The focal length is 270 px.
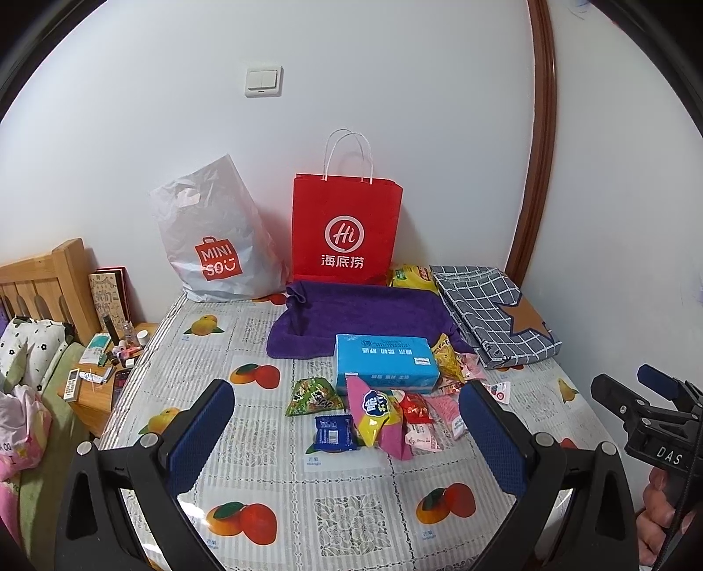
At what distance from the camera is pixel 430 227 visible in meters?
0.712

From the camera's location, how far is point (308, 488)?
0.266m

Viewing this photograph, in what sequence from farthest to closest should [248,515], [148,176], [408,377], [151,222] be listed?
[151,222], [148,176], [408,377], [248,515]

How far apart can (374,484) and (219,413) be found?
0.887 feet

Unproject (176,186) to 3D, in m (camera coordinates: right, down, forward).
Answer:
(-0.318, -0.221, 0.398)

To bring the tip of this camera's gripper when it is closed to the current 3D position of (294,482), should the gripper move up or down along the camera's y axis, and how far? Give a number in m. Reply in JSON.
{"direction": "down", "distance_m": 0.179}

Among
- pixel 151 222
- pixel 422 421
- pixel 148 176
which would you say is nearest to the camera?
pixel 422 421

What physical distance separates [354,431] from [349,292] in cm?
35.6

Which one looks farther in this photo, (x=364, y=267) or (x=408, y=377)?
(x=364, y=267)

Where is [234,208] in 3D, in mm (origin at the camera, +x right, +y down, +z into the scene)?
(-213, -183, 458)

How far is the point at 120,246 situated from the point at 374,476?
890 mm

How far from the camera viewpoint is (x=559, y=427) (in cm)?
33.8

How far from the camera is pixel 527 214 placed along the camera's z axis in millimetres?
673

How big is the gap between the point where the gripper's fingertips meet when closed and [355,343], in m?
0.287

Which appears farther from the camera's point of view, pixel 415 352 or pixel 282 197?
pixel 282 197

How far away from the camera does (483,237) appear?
745 mm

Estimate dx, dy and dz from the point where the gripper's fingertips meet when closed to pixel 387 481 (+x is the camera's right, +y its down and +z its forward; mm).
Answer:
(51, 185, 151)

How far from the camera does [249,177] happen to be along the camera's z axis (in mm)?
584

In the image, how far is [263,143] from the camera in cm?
54.5

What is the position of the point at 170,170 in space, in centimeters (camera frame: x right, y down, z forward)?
(-46.2, -35.2, 53.0)

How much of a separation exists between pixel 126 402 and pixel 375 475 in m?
0.397

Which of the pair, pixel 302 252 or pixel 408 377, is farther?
pixel 302 252

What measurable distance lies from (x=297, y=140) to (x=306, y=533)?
731 millimetres

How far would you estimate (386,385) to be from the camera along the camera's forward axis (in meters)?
0.391

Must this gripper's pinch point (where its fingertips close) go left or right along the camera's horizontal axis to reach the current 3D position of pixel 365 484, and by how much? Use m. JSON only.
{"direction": "right", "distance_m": 0.023}

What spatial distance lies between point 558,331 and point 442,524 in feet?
2.166

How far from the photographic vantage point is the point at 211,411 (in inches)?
3.31
